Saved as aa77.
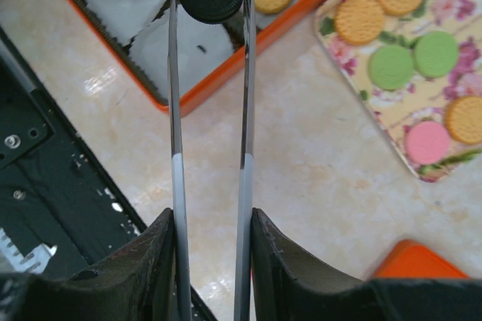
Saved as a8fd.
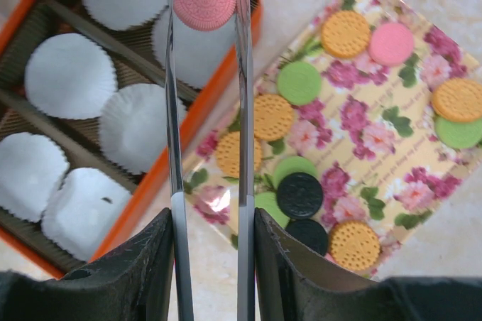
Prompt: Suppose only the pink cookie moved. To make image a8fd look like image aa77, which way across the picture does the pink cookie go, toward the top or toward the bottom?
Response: toward the bottom

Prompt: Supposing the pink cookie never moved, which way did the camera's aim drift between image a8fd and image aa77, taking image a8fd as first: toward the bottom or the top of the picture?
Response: the top

